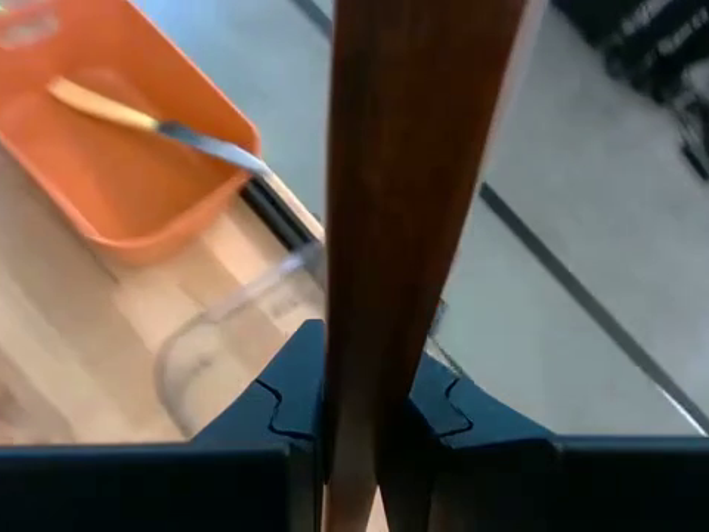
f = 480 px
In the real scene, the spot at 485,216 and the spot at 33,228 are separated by 1.55 metres, point to point.
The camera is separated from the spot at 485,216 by 1.72 metres.
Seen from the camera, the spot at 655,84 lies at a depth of 2.32 metres.
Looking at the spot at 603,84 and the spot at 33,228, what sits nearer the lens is the spot at 33,228.
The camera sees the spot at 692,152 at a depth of 2.31 metres.
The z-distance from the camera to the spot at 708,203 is 2.22 metres.
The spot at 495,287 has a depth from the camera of 1.62 metres.
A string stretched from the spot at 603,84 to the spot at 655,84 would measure 0.25 metres.
